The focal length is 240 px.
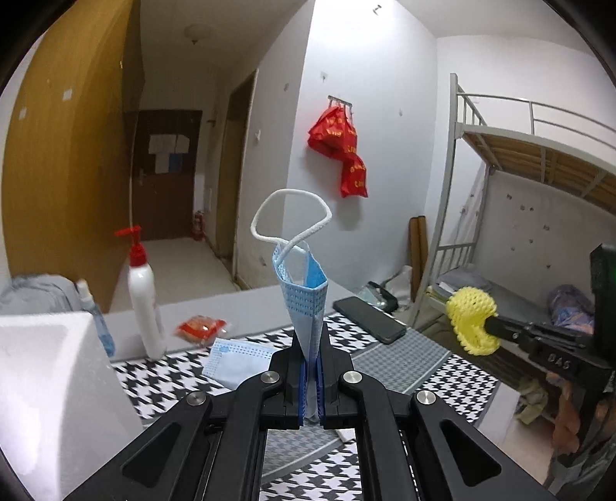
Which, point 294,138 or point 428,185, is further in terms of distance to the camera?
point 428,185

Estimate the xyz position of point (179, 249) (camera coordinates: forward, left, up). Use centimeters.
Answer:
(292.0, 174.9, 3.6)

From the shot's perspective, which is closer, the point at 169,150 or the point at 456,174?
the point at 456,174

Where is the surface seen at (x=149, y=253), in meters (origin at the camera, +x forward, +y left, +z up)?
(2.659, 2.094, -0.007)

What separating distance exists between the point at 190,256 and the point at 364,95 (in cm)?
257.0

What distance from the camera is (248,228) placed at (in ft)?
6.16

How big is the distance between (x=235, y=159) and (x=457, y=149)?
7.716 ft

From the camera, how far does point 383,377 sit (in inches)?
12.63

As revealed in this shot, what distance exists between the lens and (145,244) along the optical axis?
9.712 feet

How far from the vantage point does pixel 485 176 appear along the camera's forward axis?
1642 millimetres

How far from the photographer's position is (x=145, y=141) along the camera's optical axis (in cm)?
264.7

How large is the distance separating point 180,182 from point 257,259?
7.857 feet

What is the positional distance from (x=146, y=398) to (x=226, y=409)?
281 millimetres

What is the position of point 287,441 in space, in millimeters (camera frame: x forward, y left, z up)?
(205, 24, -214)

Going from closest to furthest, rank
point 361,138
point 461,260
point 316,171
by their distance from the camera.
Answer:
point 316,171 → point 361,138 → point 461,260

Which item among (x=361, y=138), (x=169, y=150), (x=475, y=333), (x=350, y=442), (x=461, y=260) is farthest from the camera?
(x=169, y=150)

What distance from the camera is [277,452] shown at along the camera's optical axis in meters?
0.19

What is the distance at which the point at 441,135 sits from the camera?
1.97 m

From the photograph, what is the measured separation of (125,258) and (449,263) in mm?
3470

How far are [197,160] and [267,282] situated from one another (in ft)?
8.78

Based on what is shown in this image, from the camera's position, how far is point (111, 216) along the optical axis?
1735 millimetres

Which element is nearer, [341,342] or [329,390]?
[329,390]

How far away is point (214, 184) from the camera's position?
275.4cm
